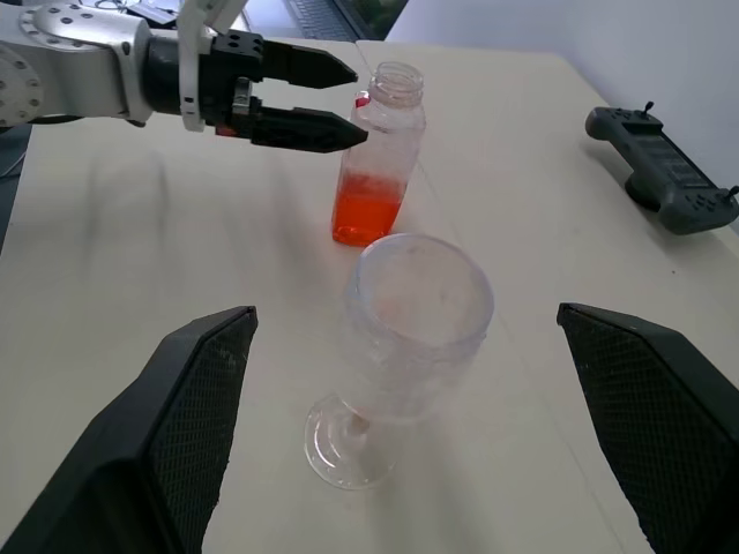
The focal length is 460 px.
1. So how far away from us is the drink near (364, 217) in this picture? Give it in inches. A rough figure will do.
Roughly 15 inches from the viewpoint.
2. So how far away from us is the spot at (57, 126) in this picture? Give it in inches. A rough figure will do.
Roughly 17 inches from the viewpoint.
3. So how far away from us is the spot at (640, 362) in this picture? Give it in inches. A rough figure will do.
Roughly 3 inches from the viewpoint.
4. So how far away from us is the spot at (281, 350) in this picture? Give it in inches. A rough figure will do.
Roughly 13 inches from the viewpoint.
